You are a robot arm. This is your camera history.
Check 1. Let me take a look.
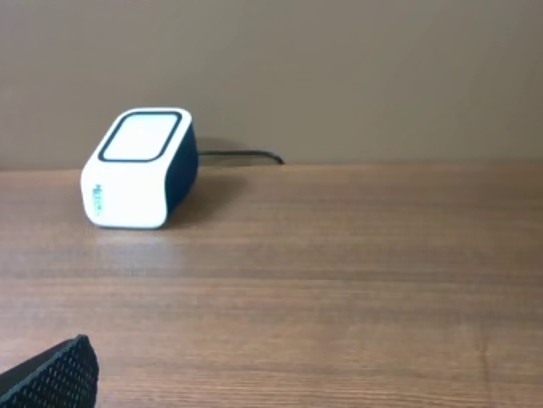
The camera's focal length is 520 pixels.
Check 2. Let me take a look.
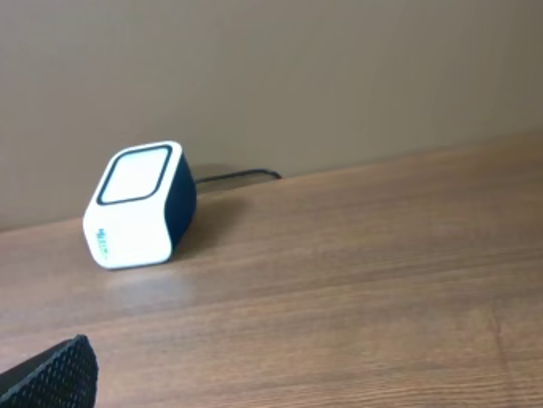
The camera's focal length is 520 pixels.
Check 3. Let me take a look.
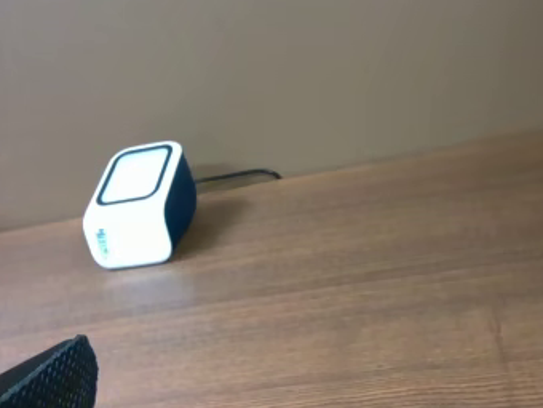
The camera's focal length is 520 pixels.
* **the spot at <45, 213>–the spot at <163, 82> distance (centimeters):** 25.6
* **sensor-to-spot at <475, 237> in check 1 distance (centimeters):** 45.8
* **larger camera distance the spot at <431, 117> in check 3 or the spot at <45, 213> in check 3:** spot at <45, 213> in check 3
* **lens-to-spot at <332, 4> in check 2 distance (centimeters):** 54.6
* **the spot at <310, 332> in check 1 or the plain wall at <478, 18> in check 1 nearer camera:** spot at <310, 332> in check 1
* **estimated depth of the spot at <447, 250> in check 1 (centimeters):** 44.6
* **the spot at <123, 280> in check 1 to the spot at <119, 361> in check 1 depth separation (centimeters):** 8.9
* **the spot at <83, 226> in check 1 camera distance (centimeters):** 56.7
